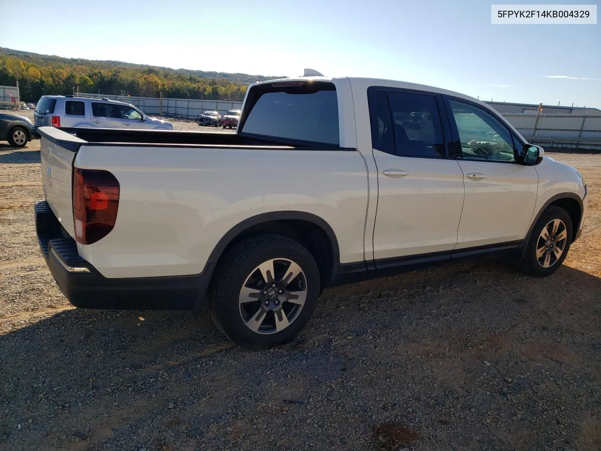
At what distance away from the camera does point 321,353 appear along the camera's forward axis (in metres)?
3.36

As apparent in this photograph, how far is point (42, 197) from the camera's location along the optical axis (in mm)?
7766

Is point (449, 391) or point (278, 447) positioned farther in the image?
point (449, 391)

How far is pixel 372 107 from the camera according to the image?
363 centimetres

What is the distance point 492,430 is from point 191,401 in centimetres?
176

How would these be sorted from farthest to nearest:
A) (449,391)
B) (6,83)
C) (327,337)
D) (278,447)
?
1. (6,83)
2. (327,337)
3. (449,391)
4. (278,447)

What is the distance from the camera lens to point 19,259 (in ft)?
15.6

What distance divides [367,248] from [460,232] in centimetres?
109

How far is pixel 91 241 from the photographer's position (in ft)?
8.64

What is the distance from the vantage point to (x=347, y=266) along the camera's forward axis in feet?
11.7

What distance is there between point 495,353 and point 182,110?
167 ft

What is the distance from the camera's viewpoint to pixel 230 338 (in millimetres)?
3227

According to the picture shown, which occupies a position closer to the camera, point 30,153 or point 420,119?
point 420,119

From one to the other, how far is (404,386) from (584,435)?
1029mm

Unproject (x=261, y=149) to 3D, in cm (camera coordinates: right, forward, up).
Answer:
(-26, 307, 51)

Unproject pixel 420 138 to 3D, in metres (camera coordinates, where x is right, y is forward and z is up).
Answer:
(1.03, 3.92, 0.74)

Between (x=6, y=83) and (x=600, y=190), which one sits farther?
(x=6, y=83)

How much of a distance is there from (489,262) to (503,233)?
47.6 inches

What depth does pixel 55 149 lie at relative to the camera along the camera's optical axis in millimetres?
3039

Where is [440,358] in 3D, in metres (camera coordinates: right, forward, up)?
(1.02, 3.37, -0.97)

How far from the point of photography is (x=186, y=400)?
2.77 m

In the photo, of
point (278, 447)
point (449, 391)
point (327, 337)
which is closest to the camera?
point (278, 447)

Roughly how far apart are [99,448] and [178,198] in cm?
138
